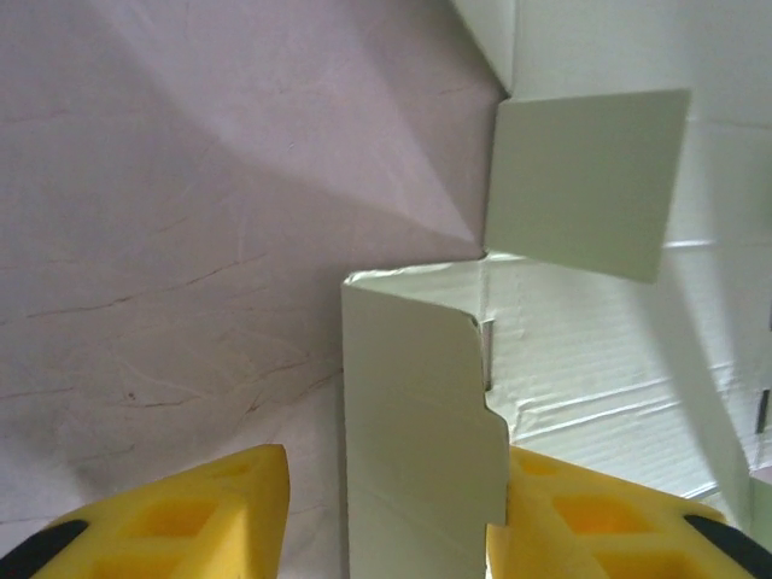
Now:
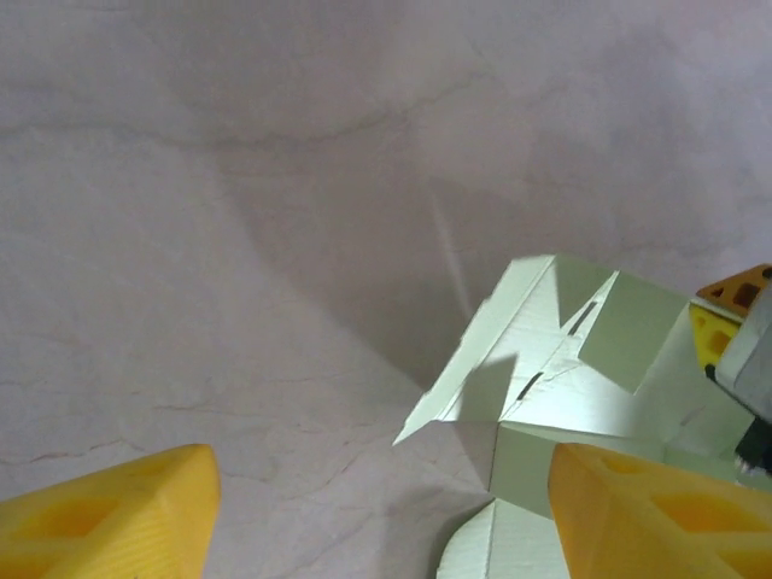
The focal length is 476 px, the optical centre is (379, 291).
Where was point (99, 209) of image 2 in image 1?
out of view
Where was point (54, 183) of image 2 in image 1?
out of view
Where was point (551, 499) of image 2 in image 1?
on the gripper
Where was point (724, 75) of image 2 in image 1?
out of view
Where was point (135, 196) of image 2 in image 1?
out of view
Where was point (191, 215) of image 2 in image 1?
out of view
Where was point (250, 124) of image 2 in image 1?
out of view
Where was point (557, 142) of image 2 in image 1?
out of view
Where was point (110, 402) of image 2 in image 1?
out of view
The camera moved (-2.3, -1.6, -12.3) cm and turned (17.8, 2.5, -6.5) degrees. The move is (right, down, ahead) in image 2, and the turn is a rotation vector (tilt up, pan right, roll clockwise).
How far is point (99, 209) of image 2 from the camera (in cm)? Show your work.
In image 1: out of view, so can't triangulate
Estimated depth ≈ 17.6 cm
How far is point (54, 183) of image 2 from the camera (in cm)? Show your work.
In image 1: out of view, so can't triangulate
Estimated depth ≈ 17.0 cm
